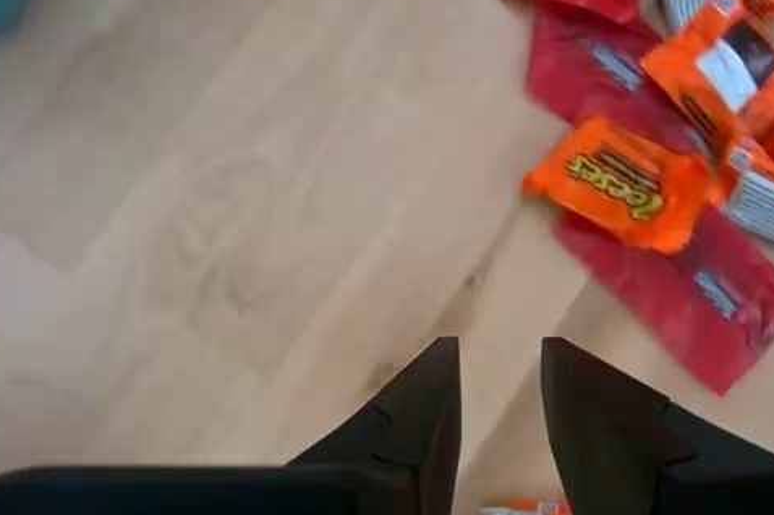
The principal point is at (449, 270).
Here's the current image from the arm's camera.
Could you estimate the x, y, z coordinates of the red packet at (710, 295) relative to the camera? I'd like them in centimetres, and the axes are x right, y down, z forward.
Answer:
(11.8, 1.1, 23.7)
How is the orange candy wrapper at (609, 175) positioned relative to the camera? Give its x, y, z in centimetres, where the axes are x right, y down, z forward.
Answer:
(6.9, -4.1, 22.7)
